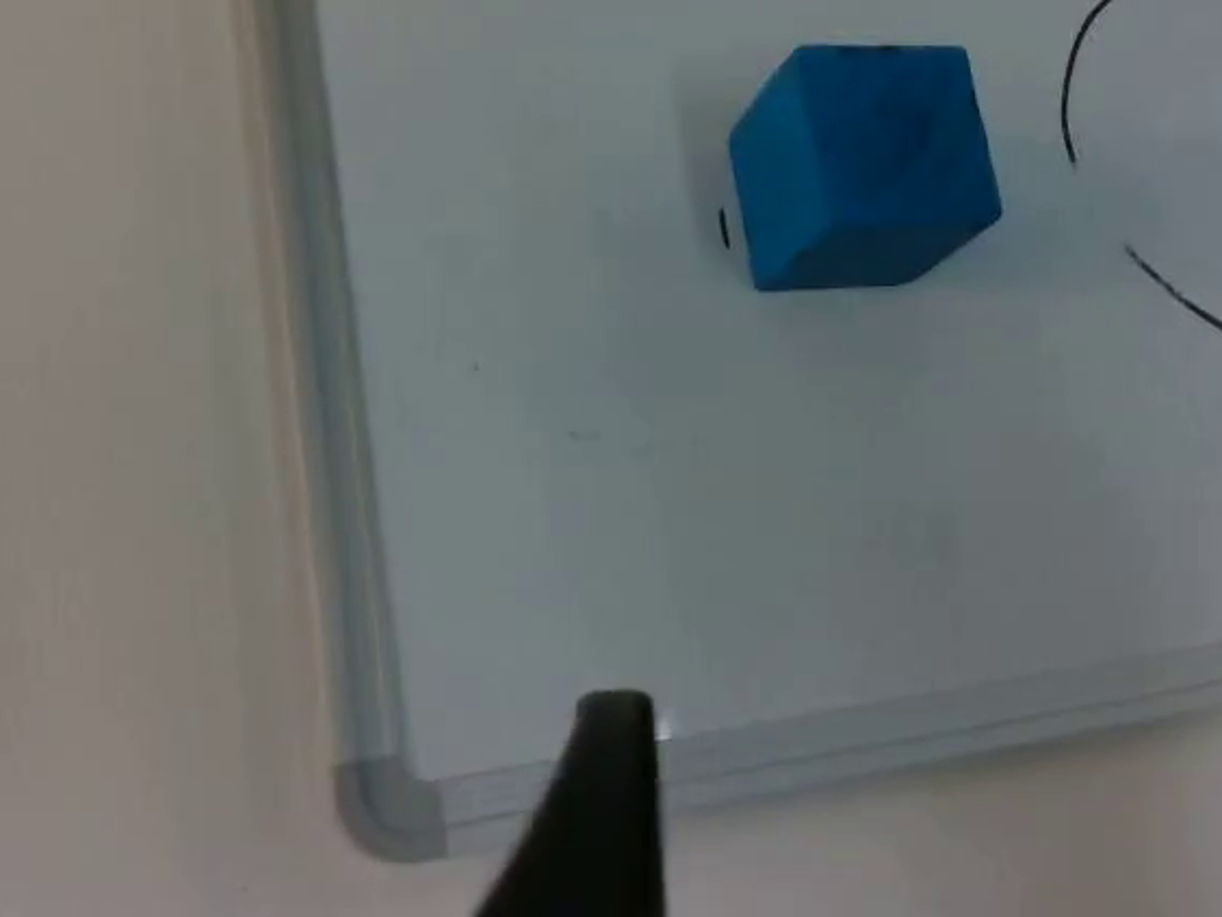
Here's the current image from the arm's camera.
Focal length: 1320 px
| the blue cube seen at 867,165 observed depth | 33.0 centimeters |
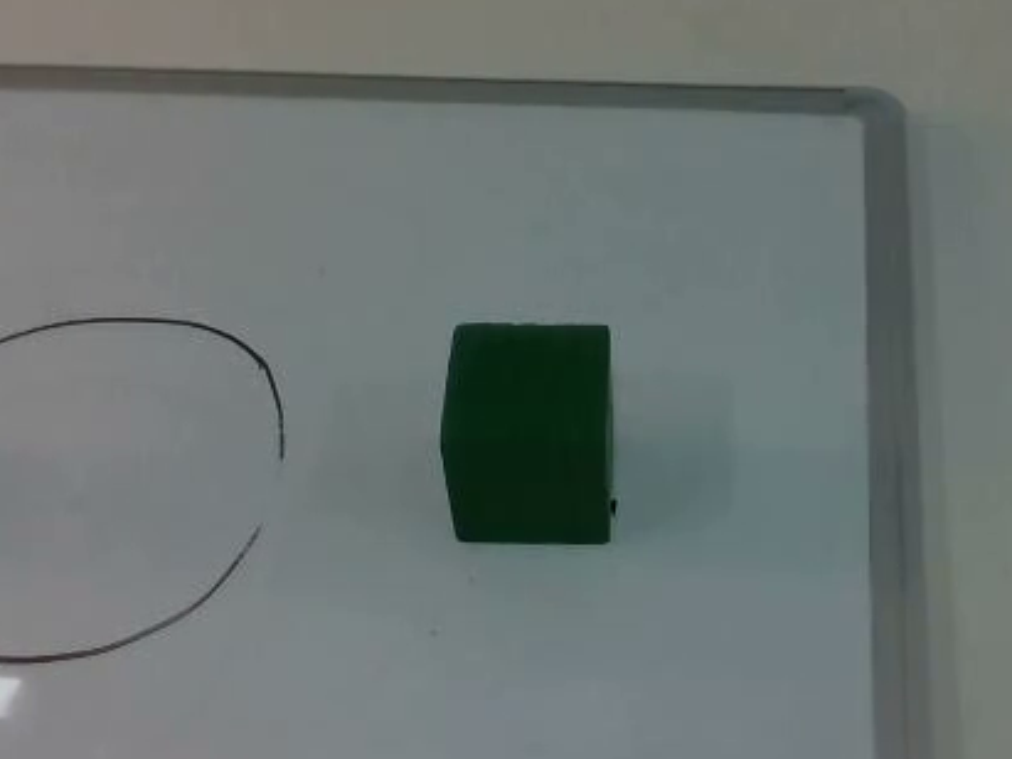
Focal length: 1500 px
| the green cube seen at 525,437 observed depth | 43.4 centimeters |
